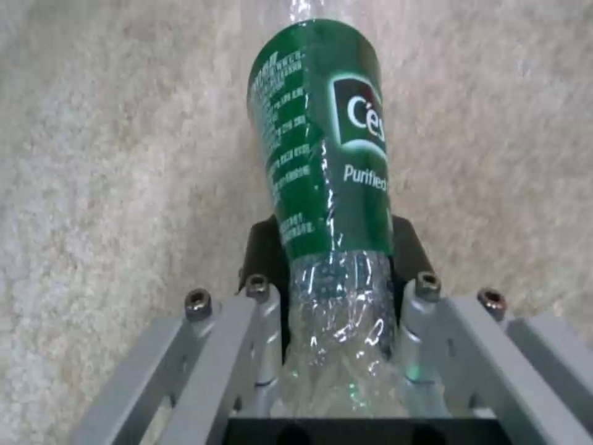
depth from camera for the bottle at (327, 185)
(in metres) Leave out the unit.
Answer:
0.098
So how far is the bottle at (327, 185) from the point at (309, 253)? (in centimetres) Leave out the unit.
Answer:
1.8
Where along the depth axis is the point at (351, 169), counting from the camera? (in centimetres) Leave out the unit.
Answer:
9.9
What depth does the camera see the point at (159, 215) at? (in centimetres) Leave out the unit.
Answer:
15.4
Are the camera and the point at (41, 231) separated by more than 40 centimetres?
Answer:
No.
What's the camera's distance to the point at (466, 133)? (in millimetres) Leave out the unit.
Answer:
155
